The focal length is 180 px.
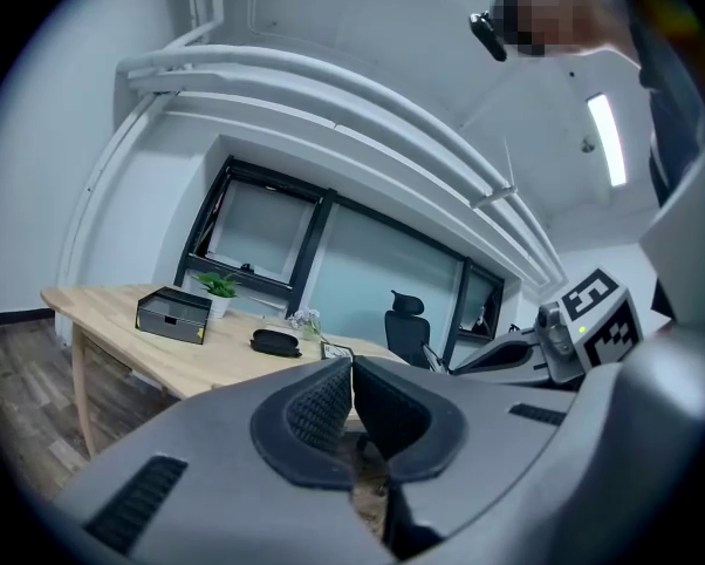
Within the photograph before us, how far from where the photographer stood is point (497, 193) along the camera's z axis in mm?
1011

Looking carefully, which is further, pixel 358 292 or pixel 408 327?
pixel 358 292

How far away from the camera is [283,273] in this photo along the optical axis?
1448 mm

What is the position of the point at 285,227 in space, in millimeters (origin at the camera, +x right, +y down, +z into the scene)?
(-571, -459, 1396)

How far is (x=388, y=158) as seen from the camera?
3.604 ft

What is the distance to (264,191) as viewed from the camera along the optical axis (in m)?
1.297

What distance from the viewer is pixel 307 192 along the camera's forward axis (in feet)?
4.267

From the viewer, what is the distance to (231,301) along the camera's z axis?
1.180 meters

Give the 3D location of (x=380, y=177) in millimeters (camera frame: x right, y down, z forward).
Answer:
(209, -791, 1196)

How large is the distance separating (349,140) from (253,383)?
54.85 inches

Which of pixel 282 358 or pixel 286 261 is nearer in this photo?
pixel 282 358

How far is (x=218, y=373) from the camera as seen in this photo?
322 mm

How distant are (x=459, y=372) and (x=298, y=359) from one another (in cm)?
53.2

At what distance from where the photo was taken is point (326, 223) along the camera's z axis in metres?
1.339

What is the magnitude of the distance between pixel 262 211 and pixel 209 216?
1.429ft

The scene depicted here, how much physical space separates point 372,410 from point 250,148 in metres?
1.551

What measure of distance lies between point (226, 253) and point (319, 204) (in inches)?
34.69

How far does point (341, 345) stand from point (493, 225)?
1826 millimetres

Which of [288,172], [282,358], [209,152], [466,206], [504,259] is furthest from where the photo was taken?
[504,259]

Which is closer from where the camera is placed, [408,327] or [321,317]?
[408,327]

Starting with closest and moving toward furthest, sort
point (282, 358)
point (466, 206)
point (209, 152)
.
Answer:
point (282, 358) → point (209, 152) → point (466, 206)

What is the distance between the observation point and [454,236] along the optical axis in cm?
149.7

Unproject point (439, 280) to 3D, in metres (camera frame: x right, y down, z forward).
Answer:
(0.950, -0.014, 1.805)
